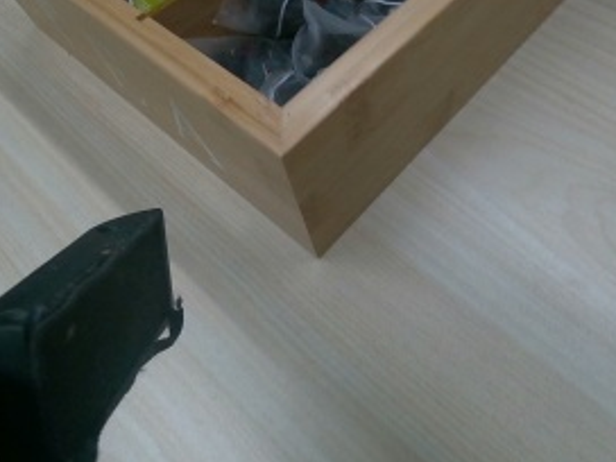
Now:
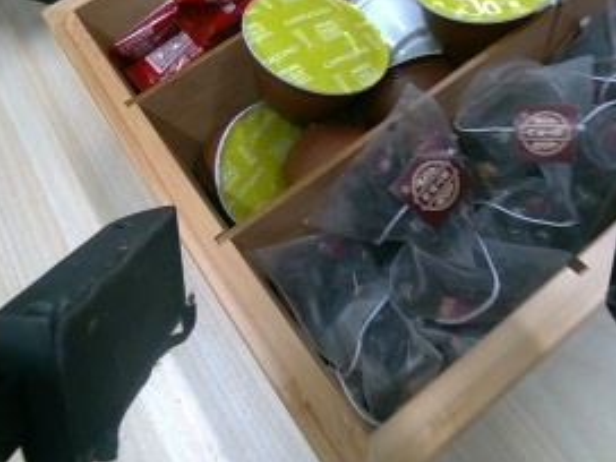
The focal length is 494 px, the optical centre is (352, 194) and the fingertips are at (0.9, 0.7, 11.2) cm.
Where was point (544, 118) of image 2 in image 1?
out of view
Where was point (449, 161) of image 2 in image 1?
out of view
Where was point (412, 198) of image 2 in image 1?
out of view
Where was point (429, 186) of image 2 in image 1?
out of view
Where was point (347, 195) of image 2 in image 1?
out of view
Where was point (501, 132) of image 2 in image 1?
out of view
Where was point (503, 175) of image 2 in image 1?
out of view
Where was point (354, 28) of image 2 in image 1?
out of view
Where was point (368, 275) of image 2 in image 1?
[274, 67]
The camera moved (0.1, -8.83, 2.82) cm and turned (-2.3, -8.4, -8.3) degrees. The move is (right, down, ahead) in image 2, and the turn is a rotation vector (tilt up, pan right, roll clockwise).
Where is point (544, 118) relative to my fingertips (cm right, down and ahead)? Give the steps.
Same point in image 1: out of view, so can't triangulate
Depth by eye ~ 16.6 cm
Right of the camera = (x - centre x) * depth / focal length = (544 - 352) * 16.6 / 494 = 6.5 cm
Down from the camera = (y - centre y) * depth / focal length = (118 - 194) * 16.6 / 494 = -2.6 cm
From the fingertips = (right, down, depth) - fingertips = (6.5, -2.6, 16.6) - (0.9, 0.7, 11.2) = (5.6, -3.3, 5.4) cm
Between the fingers? no
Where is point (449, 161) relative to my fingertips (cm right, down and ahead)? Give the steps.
Same point in image 1: out of view, so can't triangulate
Depth by eye ~ 14.9 cm
Right of the camera = (x - centre x) * depth / focal length = (449 - 352) * 14.9 / 494 = 2.9 cm
Down from the camera = (y - centre y) * depth / focal length = (161 - 194) * 14.9 / 494 = -1.0 cm
From the fingertips = (right, down, depth) - fingertips = (2.9, -1.0, 14.9) - (0.9, 0.7, 11.2) = (2.0, -1.7, 3.7) cm
Between the fingers? no
